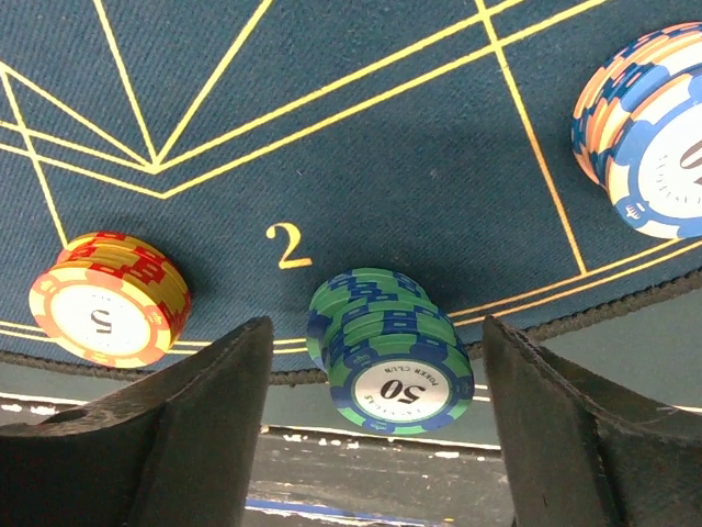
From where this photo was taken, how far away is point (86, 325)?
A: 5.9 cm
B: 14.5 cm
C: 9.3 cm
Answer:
B
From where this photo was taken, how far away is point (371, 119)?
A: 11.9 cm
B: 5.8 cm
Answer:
A
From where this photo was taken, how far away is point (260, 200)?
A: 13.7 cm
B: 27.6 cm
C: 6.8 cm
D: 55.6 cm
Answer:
A
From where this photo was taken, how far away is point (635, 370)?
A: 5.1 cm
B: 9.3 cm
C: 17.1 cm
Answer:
C
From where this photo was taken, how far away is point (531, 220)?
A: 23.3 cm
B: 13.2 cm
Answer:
B
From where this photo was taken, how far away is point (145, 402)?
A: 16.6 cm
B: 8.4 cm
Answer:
B
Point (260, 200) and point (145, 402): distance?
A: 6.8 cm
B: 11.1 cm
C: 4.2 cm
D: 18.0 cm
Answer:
A
